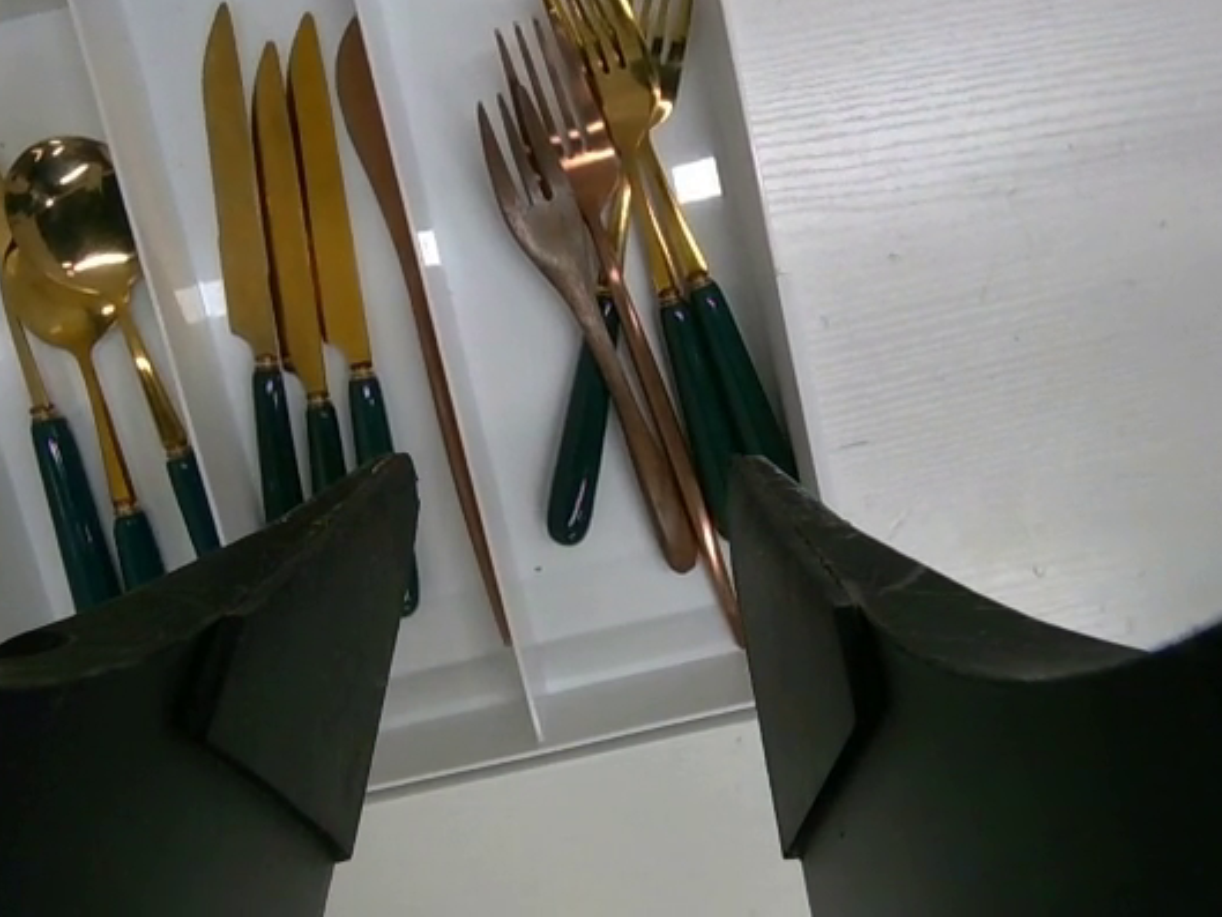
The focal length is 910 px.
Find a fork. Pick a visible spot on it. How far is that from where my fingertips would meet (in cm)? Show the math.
Where the fingertips would meet: at (565, 474), depth ≈ 14.9 cm
Fork: at (539, 206), depth ≈ 28.4 cm
Forward = object depth − fingertip depth = 28.4 − 14.9 = 13.5 cm
Right of the fingertips ≈ -1.3 cm
Down from the fingertips ≈ -6.9 cm
Distance = √(forward² + right² + down²) = √(13.5² + (-1.3)² + (-6.9)²) = 15.2 cm
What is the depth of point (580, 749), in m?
0.287
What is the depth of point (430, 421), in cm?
30.1
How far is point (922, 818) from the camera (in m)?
0.065
